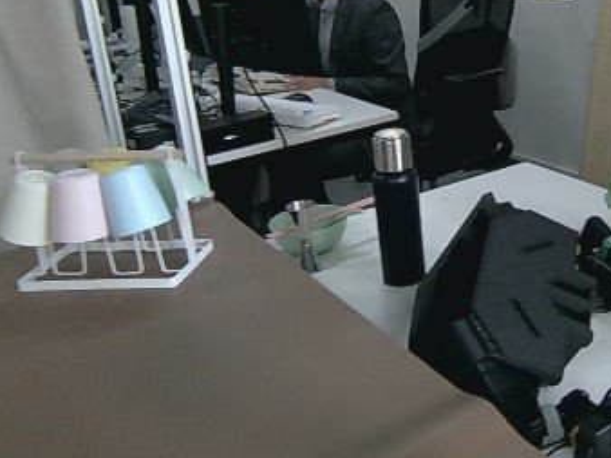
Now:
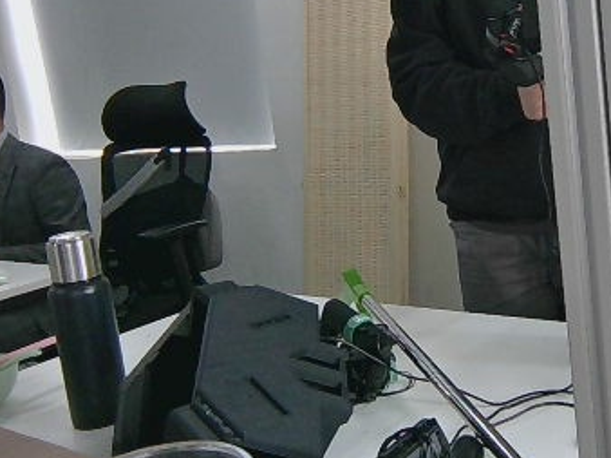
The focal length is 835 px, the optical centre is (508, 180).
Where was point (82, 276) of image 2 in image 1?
[397, 167]
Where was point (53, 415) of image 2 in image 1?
[369, 265]
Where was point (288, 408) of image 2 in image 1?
[540, 331]
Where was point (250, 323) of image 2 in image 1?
[519, 247]
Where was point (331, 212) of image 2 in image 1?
out of view
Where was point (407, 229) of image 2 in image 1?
out of view
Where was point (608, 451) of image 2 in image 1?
out of view
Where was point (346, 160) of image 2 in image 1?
out of view
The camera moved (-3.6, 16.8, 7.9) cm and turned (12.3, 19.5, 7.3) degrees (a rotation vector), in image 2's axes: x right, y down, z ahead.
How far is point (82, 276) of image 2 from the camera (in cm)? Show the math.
Match in image 1: (397, 167)
Lens distortion: small
With the camera's turn undone = (397, 167) rotated by (-12.3, -19.5, -7.3) degrees = (86, 395)
Shift in y = 395 - 276 = 119 px
Pixels from centre = 395 - 180 = 215 px
Depth = (focal length * move down - pixels from centre * move ahead) / shift = (835 * 16.8 - 215 * 7.9) / 119 = (14028 - 1698.5) / 119 = 12329.5 / 119 = 103.6 cm
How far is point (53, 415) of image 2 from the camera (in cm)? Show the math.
Match in image 1: (369, 265)
Lens distortion: small
With the camera's turn undone = (369, 265) rotated by (-12.3, -19.5, -7.3) degrees = (57, 519)
Shift in y = 519 - 415 = 104 px
Pixels from centre = 519 - 180 = 339 px
Depth = (focal length * move down - pixels from centre * move ahead) / shift = (835 * 16.8 - 339 * 7.9) / 104 = (14028 - 2678.1) / 104 = 11349.9 / 104 = 109.1 cm
